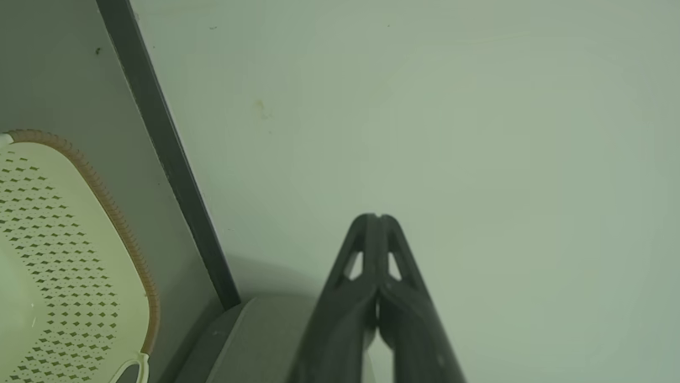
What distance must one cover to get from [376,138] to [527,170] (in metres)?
0.228

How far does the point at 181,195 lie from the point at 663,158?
29.26 inches

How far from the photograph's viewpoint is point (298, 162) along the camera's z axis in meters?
0.693

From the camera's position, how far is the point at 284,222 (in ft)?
2.460

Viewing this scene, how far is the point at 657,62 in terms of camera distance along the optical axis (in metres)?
0.486

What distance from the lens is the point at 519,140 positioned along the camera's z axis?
22.34 inches

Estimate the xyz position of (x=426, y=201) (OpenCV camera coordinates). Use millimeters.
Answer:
(141, 16, 652)

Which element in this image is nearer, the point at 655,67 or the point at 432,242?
the point at 655,67

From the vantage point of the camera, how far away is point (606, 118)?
52.5cm

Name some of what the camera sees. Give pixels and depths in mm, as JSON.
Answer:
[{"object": "basket", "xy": [82, 229], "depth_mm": 429}]

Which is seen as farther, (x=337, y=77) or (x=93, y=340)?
(x=337, y=77)

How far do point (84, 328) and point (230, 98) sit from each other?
0.376 metres

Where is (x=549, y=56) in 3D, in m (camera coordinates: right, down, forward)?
(0.270, -0.174, 0.514)

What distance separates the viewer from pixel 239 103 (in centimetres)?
66.1

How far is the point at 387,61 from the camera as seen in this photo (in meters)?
0.586

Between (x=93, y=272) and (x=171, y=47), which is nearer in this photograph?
(x=93, y=272)

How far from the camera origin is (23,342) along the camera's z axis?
0.484 meters

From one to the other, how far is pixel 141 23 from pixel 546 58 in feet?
1.877
